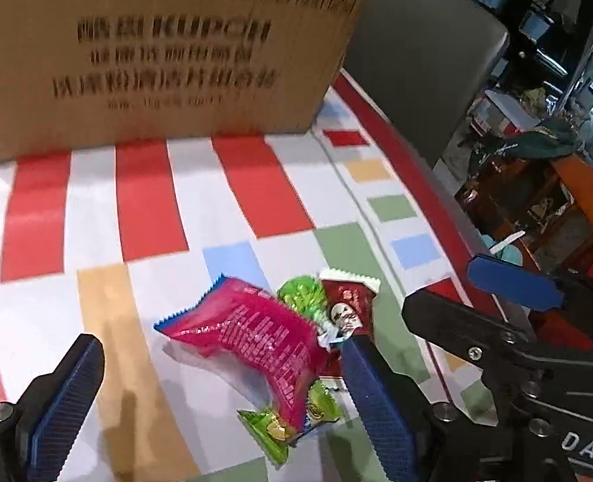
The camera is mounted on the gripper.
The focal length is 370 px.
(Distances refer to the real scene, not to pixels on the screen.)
The estimated distance from the point at (2, 233) to the point at (123, 344) is 9.5 centimetres.
From the lens, the point at (532, 293) is about 16.1 centimetres away.
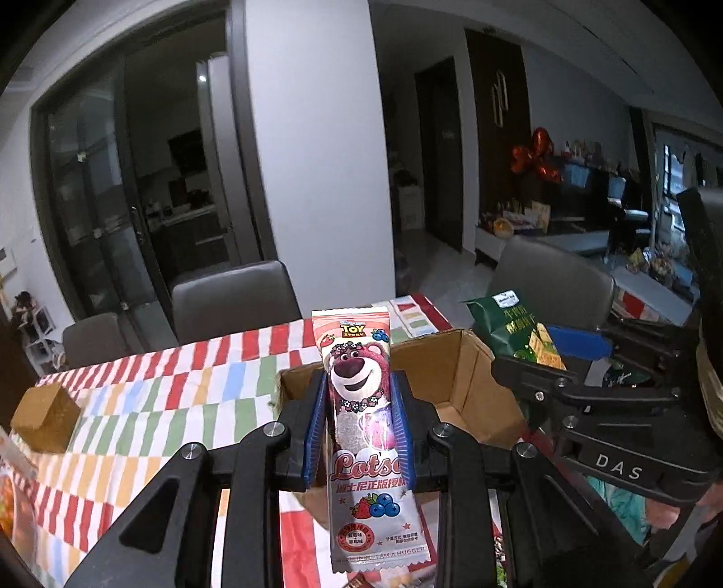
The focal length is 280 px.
The estimated distance from the point at (495, 209) to the point at (366, 235) is 154.1 centimetres.
From the lens, the point at (569, 226) is about 220.1 centimetres away.
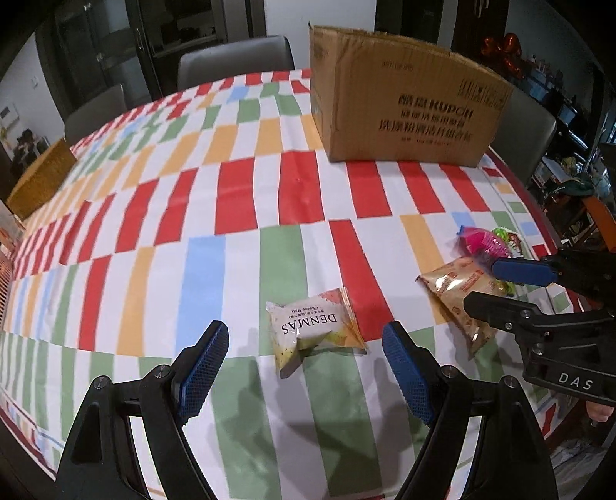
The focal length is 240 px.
The estimated distance from the point at (166, 369) to the point at (462, 166) is 38.0 centimetres.
From the lens, the point at (367, 435) is about 12.4 centimetres away.
